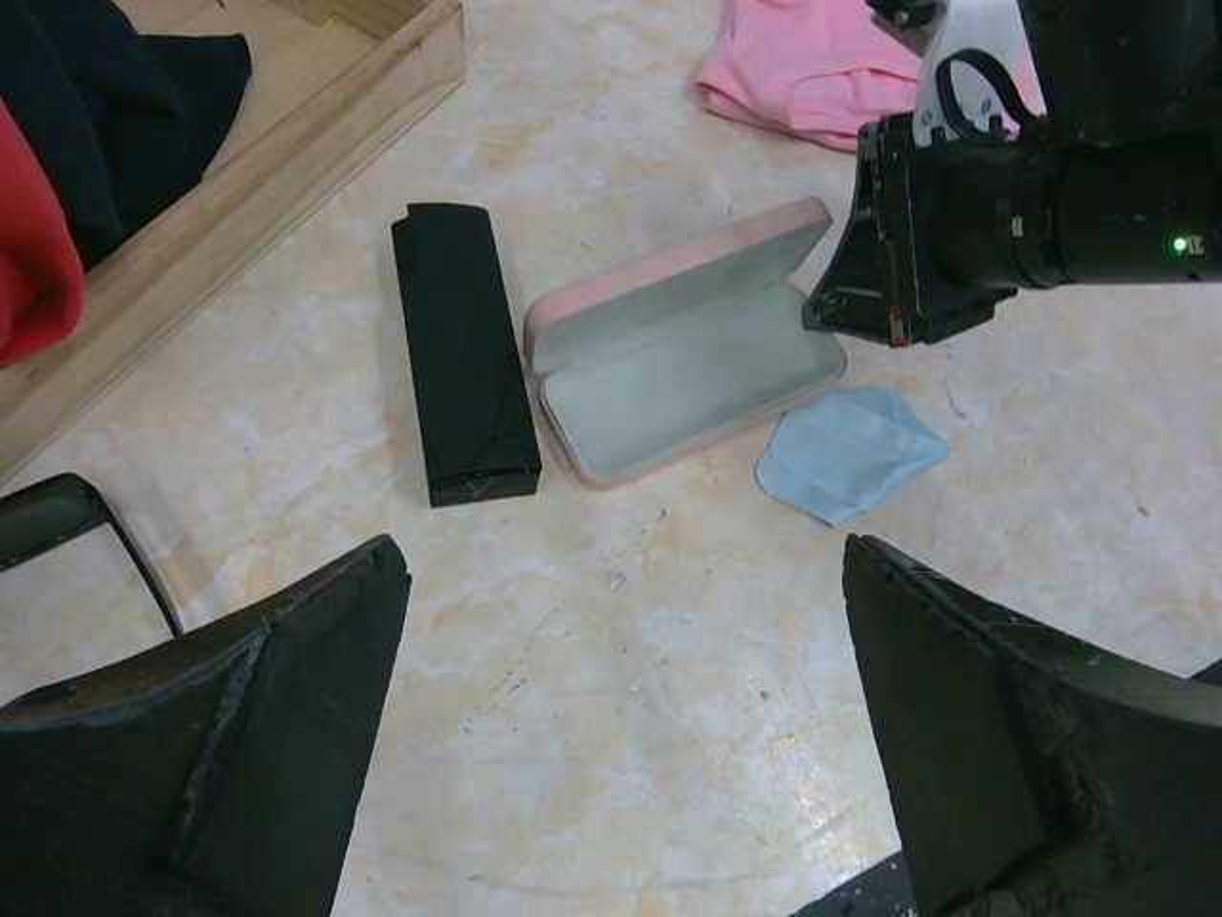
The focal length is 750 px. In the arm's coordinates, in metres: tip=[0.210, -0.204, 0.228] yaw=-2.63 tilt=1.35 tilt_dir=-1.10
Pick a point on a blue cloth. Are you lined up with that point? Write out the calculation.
Blue cloth: at (846, 449)
Spot straight below the gripper: (555, 715)
Offset right in the image ≈ 0.155 m
Offset up in the image ≈ 0.143 m
Image right, in the arm's axes = (cos(yaw), sin(yaw)) = (cos(-2.63), sin(-2.63)) = (-0.872, -0.490)
Image up, in the arm's axes = (-sin(yaw), cos(yaw)) = (0.490, -0.872)
Move = offset right × image right + offset up × image up = 0.155 × (-0.872, -0.490) + 0.143 × (0.490, -0.872) = (-0.065, -0.201) m
Goal = tip + move = (0.210, -0.204) + (-0.065, -0.201) = (0.145, -0.405) m
Length of the move = √((-0.065)² + (-0.201)²) = 0.211 m
Lined up (within 0.02 m)? 0.211 ≥ 0.02, so no
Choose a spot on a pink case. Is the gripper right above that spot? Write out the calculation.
Pink case: at (673, 352)
Spot straight below the gripper: (555, 715)
Offset right in the image ≈ 0.056 m
Offset up in the image ≈ 0.191 m
Image right, in the arm's axes = (cos(yaw), sin(yaw)) = (cos(-2.63), sin(-2.63)) = (-0.872, -0.490)
Image up, in the arm's axes = (-sin(yaw), cos(yaw)) = (0.490, -0.872)
Move = offset right × image right + offset up × image up = 0.056 × (-0.872, -0.490) + 0.191 × (0.490, -0.872) = (0.045, -0.194) m
Goal = tip + move = (0.210, -0.204) + (0.045, -0.194) = (0.255, -0.398) m
Length of the move = √(0.045² + (-0.194)²) = 0.199 m
Lined up (within 0.02 m)? 0.199 ≥ 0.02, so no
